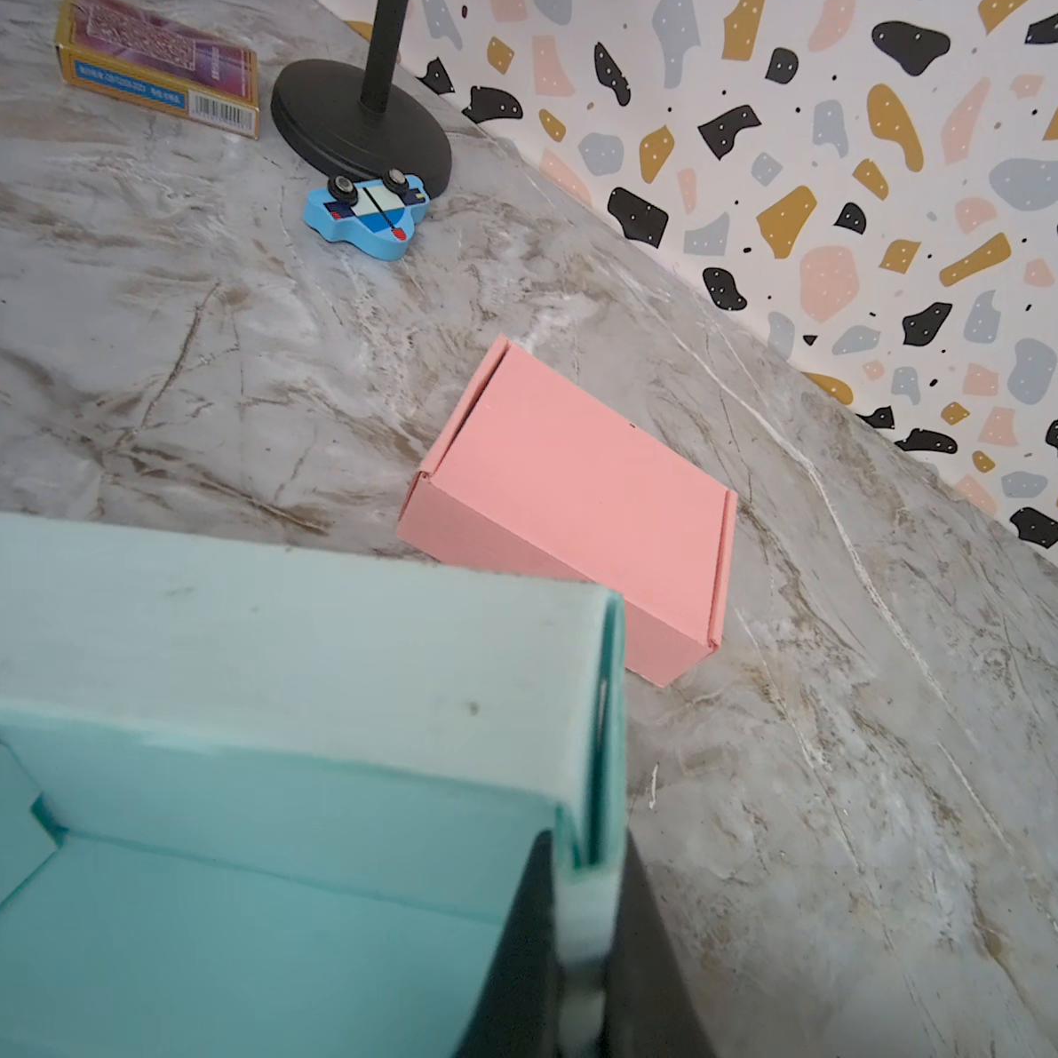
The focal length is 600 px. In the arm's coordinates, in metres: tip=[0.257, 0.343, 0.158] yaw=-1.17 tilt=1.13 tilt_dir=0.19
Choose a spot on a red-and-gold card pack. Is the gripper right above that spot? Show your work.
Red-and-gold card pack: at (159, 65)
Where the gripper would land: (400, 924)
Gap right in the image ≈ -0.196 m
Gap up in the image ≈ 0.362 m
Image right, in the arm's axes = (cos(yaw), sin(yaw)) = (cos(-1.17), sin(-1.17)) = (0.390, -0.921)
Image up, in the arm's axes = (-sin(yaw), cos(yaw)) = (0.921, 0.390)
Move = gap right · image right + gap up · image up = -0.196 · (0.390, -0.921) + 0.362 · (0.921, 0.390) = (0.257, 0.322) m
New position = tip + move = (0.257, 0.343) + (0.257, 0.322) = (0.514, 0.665) m
Distance to move = √(0.257² + 0.322²) = 0.412 m
Lined up (within 0.02 m)? 0.412 ≥ 0.02, so no
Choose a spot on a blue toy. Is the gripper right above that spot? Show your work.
Blue toy: at (363, 207)
Where the gripper would land: (400, 924)
Gap right in the image ≈ -0.080 m
Gap up in the image ≈ 0.323 m
Image right, in the arm's axes = (cos(yaw), sin(yaw)) = (cos(-1.17), sin(-1.17)) = (0.390, -0.921)
Image up, in the arm's axes = (-sin(yaw), cos(yaw)) = (0.921, 0.390)
Move = gap right · image right + gap up · image up = -0.080 · (0.390, -0.921) + 0.323 · (0.921, 0.390) = (0.266, 0.200) m
New position = tip + move = (0.257, 0.343) + (0.266, 0.200) = (0.523, 0.543) m
Distance to move = √(0.266² + 0.200²) = 0.333 m
Lined up (within 0.02 m)? 0.333 ≥ 0.02, so no
